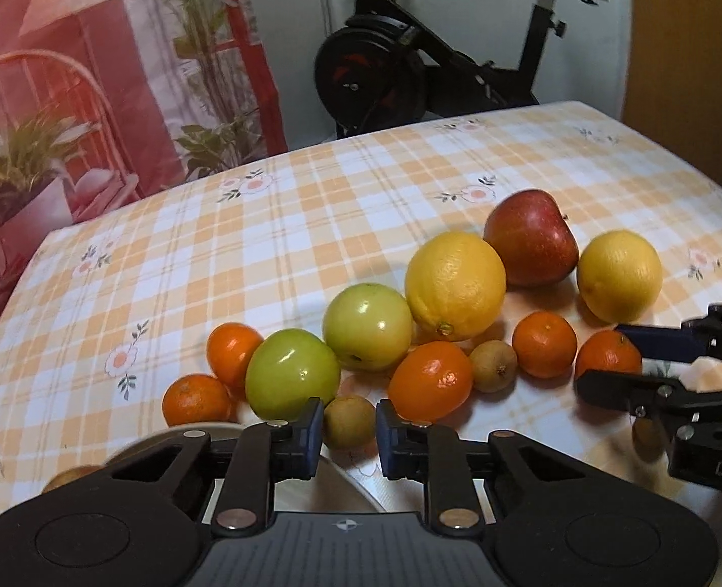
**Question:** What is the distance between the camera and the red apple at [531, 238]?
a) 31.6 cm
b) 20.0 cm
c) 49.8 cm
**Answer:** b

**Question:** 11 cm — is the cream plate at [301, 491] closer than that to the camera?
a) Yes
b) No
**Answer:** b

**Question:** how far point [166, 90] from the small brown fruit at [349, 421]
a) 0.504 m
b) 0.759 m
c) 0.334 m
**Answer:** b

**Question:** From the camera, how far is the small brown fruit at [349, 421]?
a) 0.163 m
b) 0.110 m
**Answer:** a

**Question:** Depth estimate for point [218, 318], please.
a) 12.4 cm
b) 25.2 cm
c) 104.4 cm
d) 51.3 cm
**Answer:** b

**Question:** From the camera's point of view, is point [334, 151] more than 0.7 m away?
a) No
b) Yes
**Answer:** a

